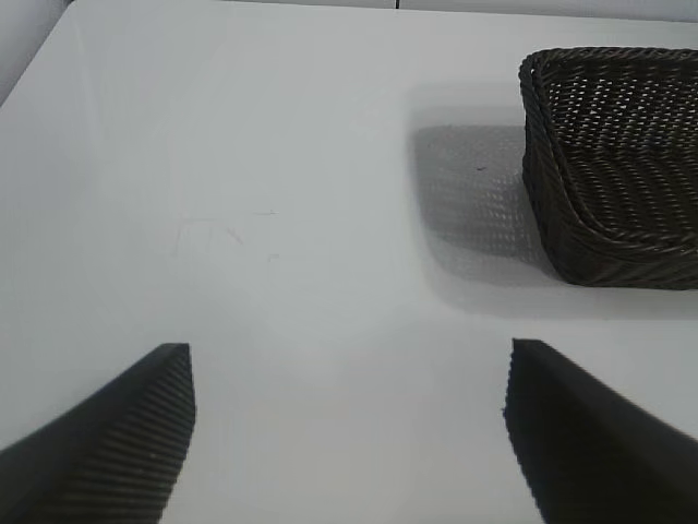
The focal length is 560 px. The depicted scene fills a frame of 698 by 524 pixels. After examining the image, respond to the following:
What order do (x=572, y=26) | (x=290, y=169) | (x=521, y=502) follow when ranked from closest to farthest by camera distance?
1. (x=521, y=502)
2. (x=290, y=169)
3. (x=572, y=26)

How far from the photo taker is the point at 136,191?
1.517 feet

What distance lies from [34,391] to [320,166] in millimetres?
273

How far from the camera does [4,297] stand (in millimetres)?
391

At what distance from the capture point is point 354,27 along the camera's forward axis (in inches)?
24.99

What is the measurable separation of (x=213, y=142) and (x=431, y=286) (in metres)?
0.237

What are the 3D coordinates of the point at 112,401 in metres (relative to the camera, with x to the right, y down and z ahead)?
(-0.039, 0.025, 0.091)

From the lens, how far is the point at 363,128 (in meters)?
0.531

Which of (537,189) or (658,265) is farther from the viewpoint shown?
(537,189)

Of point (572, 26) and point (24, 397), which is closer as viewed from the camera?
point (24, 397)

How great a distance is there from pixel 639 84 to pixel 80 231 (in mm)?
456

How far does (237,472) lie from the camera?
0.330 metres

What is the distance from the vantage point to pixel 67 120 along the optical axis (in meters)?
0.511

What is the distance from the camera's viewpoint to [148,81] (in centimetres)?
55.4

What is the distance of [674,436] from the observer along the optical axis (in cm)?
8.4

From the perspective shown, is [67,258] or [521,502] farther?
[67,258]

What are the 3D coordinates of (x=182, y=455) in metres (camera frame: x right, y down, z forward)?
(-0.035, 0.042, 0.115)

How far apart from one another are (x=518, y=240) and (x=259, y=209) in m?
0.212

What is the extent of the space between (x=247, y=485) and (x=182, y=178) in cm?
26.0

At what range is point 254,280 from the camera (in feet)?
1.361

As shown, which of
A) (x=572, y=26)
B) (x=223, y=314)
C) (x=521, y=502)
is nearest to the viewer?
(x=521, y=502)

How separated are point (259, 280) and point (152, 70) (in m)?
0.283

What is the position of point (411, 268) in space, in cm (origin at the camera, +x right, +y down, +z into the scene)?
(4.3, 1.5, 43.1)
